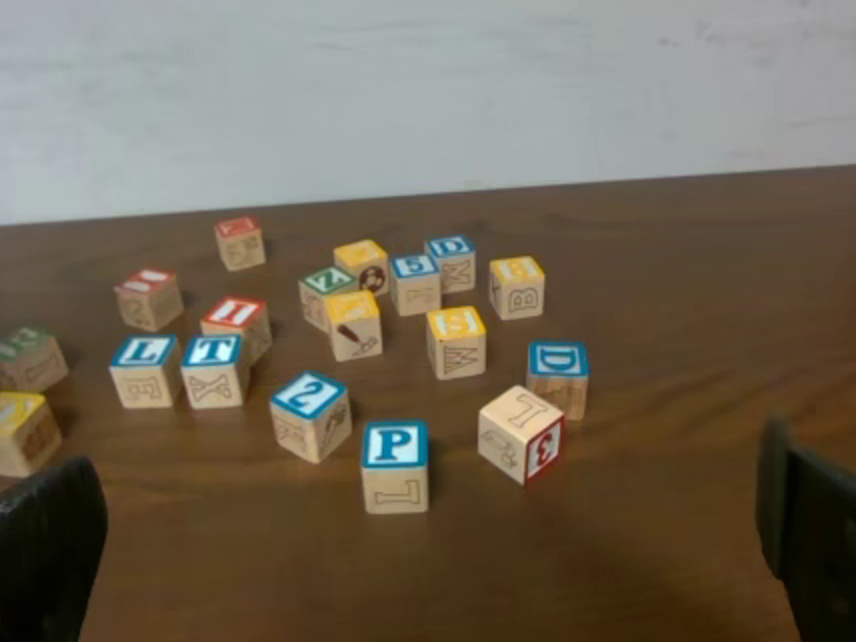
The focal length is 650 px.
[request] Hit the red-faced cube near (239, 315) from its left side, as seen in the image: would it move toward the picture's middle?
A. yes B. no
[reply] A
[request] Would shifting the pale wooden cube near (519, 423) a little to the right in the picture bring it closer to the red-faced cube near (239, 315) there?
A. no B. yes
[reply] A
[request] If the photo were rotated 90 degrees clockwise, which would be further left: the red-faced cube near (239, 315) or the pale wooden cube near (519, 423)?
A. the pale wooden cube B. the red-faced cube
[reply] A
